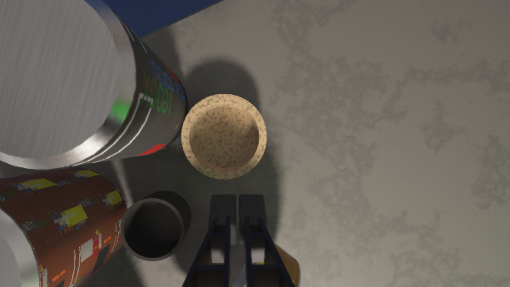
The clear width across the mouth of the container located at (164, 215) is 0.035 metres.
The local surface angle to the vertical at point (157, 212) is 90 degrees.
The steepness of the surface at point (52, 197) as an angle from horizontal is 90 degrees.
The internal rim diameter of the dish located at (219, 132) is 0.045 metres.
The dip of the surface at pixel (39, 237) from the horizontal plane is 90 degrees.
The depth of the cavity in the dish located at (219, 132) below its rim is 0.015 metres.
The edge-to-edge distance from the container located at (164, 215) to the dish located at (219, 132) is 0.024 metres.
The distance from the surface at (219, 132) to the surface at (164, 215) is 0.069 metres.
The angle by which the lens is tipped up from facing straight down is 3 degrees.
